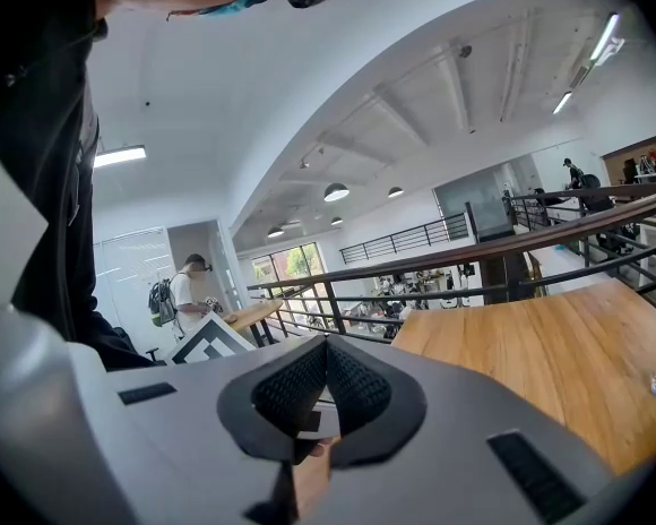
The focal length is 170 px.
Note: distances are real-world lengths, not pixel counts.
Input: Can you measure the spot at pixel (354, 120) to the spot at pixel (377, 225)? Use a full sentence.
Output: The distance from the spot at pixel (354, 120) to the spot at pixel (377, 225) is 355 centimetres.
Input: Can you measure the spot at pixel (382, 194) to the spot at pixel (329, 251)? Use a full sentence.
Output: The distance from the spot at pixel (382, 194) to the spot at pixel (329, 251) is 284 centimetres.
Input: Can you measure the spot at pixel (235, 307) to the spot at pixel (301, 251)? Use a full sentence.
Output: The distance from the spot at pixel (235, 307) to the spot at pixel (301, 251) is 353 centimetres.
